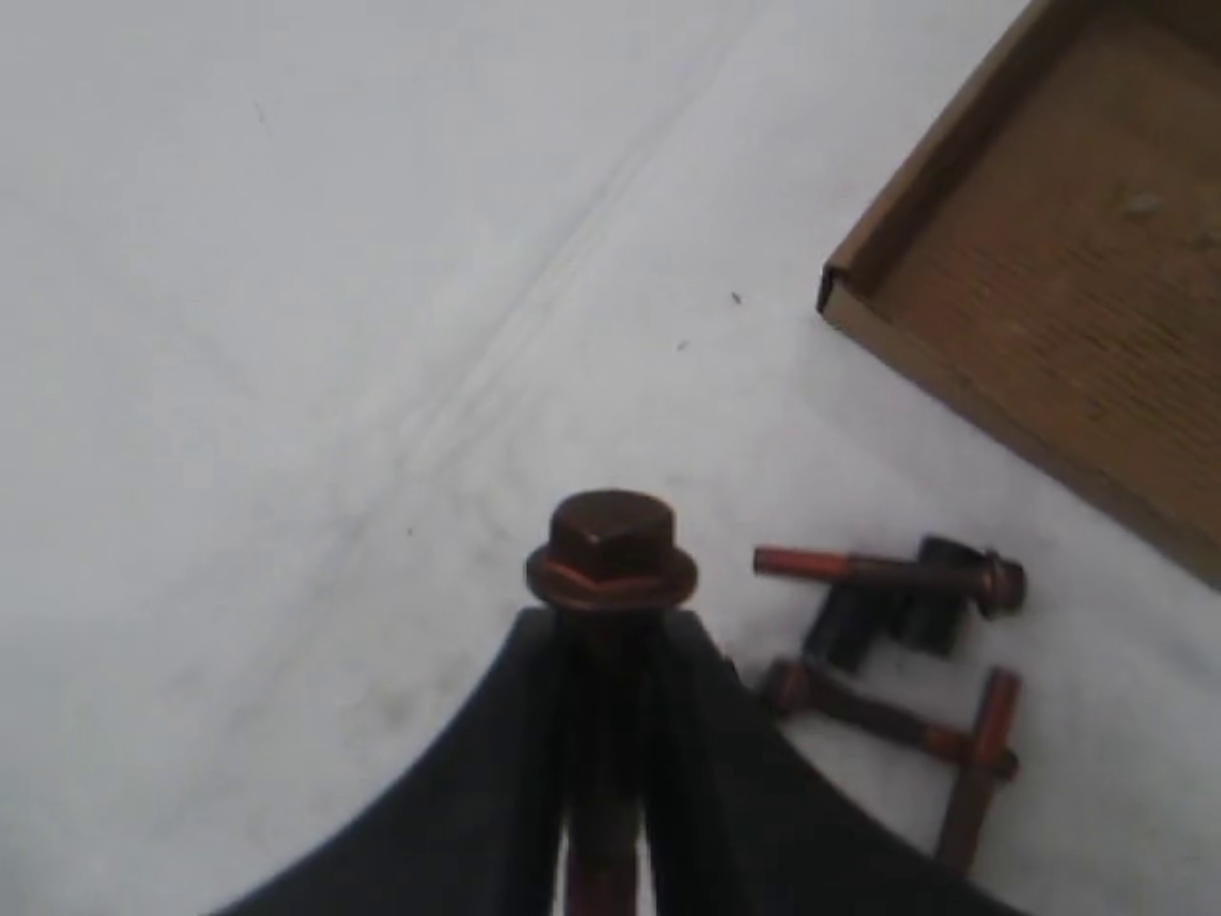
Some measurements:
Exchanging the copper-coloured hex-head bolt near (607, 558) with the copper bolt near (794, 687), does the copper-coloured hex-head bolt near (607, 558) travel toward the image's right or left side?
Right.
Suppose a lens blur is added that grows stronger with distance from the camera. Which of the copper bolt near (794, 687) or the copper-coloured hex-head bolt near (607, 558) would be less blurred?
The copper-coloured hex-head bolt.
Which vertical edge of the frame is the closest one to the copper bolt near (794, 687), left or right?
Right.
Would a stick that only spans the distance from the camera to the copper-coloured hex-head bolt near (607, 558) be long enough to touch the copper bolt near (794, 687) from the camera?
No.
